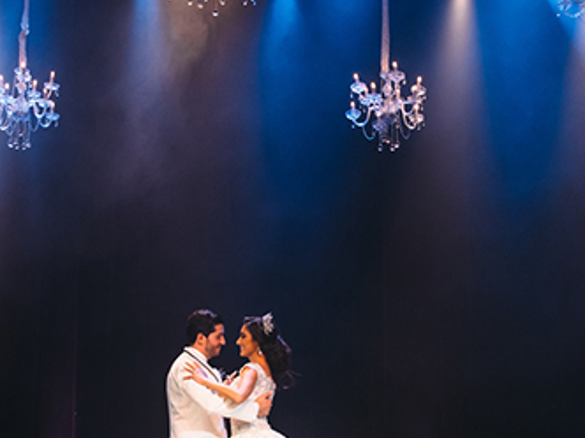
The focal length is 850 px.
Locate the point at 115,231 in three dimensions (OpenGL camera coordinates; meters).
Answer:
(-1.60, -0.11, -7.62)

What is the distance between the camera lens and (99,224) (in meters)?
7.63

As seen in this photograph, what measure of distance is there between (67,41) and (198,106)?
1378mm

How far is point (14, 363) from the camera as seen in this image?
737 cm

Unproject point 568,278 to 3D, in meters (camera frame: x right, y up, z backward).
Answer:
(2.46, -0.55, -7.84)

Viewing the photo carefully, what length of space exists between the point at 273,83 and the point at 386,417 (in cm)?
319

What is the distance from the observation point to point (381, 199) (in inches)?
308

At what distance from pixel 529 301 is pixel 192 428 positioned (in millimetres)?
3902

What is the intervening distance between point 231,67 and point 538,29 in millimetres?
2836

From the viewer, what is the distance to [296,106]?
314 inches

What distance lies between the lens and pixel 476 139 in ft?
26.3

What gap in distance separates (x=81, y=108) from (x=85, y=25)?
79 centimetres

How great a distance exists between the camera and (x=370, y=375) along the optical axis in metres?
7.46

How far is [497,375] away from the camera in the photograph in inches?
300

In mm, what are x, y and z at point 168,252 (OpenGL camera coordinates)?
(-1116, -302, -7607)

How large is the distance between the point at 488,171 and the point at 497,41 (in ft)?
4.01

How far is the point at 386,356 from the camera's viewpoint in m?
7.51

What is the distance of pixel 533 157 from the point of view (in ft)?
26.4
